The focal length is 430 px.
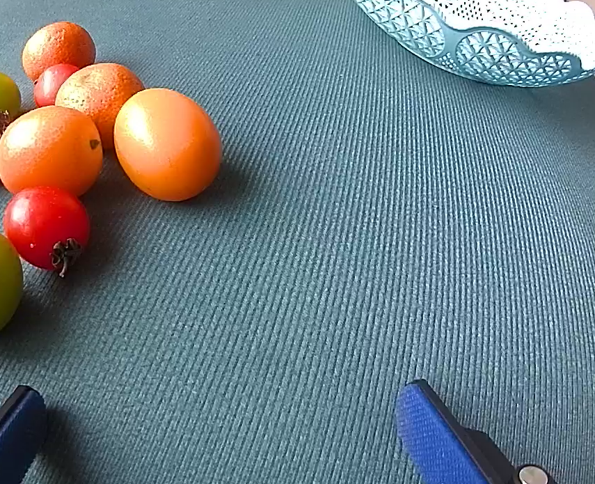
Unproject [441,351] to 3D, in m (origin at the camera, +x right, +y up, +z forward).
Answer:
(0.046, -0.033, 0.125)

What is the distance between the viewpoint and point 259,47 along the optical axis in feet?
0.774

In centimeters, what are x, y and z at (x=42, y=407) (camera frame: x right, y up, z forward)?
(-6.7, -4.4, 9.3)

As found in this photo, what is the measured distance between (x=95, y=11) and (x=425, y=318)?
1.003 ft

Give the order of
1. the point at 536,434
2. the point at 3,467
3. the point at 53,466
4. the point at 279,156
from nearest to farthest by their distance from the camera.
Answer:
the point at 3,467 → the point at 53,466 → the point at 536,434 → the point at 279,156

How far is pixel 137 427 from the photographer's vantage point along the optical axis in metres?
0.100

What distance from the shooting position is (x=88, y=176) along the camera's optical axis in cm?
13.2

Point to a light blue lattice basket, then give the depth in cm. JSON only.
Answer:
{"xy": [469, 10], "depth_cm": 30.4}

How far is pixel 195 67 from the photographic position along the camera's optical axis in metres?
0.214

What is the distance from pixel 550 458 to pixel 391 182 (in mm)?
119

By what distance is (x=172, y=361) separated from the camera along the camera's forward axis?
11.4 cm

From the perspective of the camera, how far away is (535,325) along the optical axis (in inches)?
5.28

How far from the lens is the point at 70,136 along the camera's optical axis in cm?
12.4

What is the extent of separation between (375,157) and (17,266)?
144 mm

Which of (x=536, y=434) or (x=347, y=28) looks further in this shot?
(x=347, y=28)

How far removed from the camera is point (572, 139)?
0.225 metres

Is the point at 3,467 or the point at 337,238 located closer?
the point at 3,467

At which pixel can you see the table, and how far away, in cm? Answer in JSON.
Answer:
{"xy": [330, 260], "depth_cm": 14.2}

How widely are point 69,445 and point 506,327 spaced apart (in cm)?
14.1
